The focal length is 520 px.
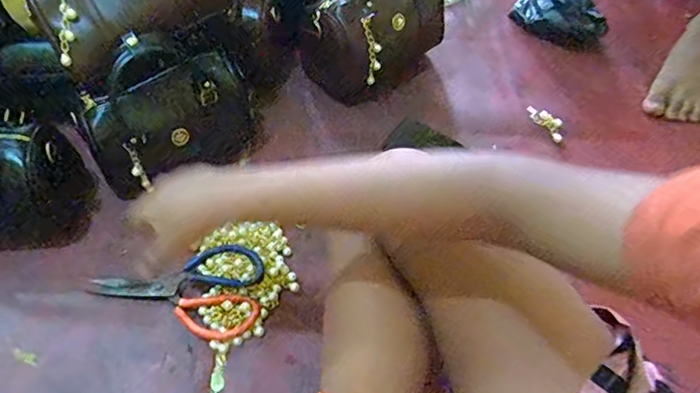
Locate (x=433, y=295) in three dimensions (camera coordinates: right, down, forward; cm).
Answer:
(7.8, 9.4, 50.3)

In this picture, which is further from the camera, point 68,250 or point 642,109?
point 642,109

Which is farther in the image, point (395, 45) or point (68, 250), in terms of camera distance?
point (395, 45)

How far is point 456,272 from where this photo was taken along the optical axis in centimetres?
49.3

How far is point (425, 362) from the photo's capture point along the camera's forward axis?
500mm

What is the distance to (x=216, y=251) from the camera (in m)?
0.658

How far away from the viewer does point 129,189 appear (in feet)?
2.278

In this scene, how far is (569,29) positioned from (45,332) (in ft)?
3.316

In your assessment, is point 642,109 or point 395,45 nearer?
point 395,45

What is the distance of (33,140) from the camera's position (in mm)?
595

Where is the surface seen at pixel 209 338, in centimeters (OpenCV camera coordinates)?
(-16.7, 16.8, 60.4)

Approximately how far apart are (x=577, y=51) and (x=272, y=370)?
0.821 metres

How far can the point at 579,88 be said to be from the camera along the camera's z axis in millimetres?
983

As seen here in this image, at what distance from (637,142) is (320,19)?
1.980ft

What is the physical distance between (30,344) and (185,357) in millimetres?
196

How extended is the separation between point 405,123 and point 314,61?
0.575 feet

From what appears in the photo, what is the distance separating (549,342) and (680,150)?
0.642 metres

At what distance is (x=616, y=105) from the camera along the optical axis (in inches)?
38.14

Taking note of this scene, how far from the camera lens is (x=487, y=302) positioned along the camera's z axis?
0.492 metres

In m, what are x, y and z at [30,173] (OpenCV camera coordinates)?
(-0.398, -0.029, 0.613)

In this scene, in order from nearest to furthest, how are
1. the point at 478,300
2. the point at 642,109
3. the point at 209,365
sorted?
1. the point at 478,300
2. the point at 209,365
3. the point at 642,109

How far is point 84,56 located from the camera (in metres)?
0.611

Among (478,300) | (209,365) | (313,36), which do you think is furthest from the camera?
(313,36)
